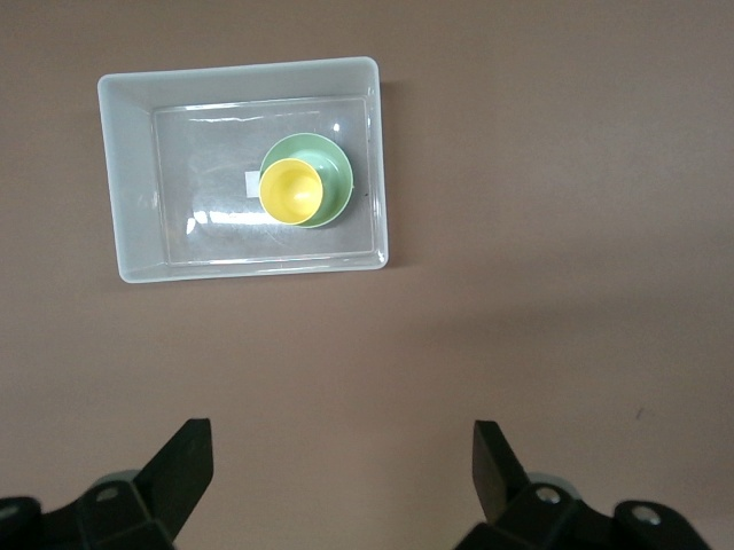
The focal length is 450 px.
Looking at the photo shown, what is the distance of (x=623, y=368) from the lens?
637 mm

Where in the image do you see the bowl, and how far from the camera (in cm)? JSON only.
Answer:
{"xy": [336, 172], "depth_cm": 59.3}

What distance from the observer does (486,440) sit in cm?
13.4

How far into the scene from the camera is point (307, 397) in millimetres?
641

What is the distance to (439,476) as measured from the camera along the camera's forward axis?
0.655 m

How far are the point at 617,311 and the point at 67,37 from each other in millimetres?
841

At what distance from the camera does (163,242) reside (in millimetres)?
614

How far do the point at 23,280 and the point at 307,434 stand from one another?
459 mm

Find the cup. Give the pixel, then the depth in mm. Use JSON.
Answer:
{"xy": [289, 191], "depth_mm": 540}

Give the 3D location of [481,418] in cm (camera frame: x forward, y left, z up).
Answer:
(64.5, -16.1, -20.2)

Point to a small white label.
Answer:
[254,185]

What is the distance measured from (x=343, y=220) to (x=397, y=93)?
185 millimetres

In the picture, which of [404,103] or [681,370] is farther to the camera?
[681,370]

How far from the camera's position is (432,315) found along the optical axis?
2.060 feet

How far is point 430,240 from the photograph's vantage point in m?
0.617

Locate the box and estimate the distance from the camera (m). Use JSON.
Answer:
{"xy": [133, 172], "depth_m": 0.555}

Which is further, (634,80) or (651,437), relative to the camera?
(651,437)

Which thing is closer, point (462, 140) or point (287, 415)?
point (462, 140)

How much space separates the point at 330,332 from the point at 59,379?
1.317 ft

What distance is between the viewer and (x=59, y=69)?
1.941 ft

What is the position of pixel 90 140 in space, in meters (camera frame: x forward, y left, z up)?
(0.602, 0.383, 0.191)
